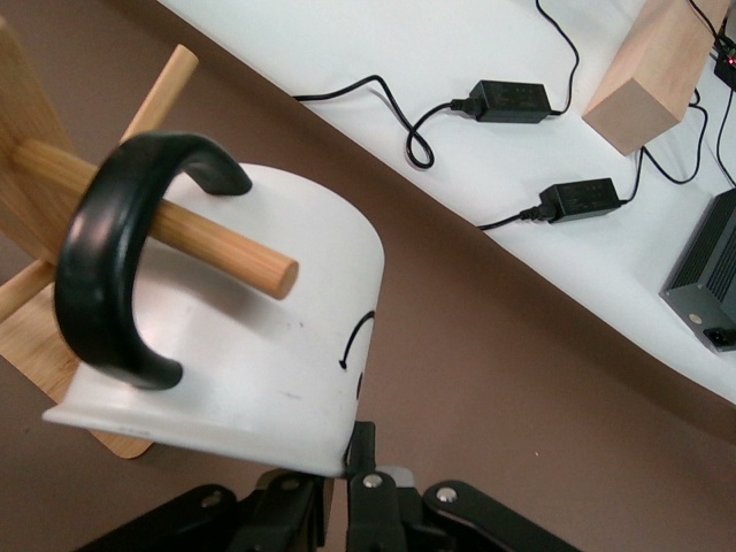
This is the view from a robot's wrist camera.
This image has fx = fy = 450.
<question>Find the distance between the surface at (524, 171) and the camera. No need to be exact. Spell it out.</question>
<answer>Five hundred ninety-two millimetres.</answer>
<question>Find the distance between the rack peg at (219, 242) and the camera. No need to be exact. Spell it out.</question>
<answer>Ninety-five millimetres.</answer>
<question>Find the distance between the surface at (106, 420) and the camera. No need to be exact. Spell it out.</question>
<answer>One hundred two millimetres.</answer>
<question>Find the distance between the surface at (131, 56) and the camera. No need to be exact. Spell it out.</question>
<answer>Four hundred forty-three millimetres.</answer>
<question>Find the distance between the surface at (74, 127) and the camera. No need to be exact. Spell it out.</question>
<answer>Four hundred seven millimetres.</answer>
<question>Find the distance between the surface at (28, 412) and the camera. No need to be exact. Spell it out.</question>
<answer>Three hundred forty millimetres.</answer>
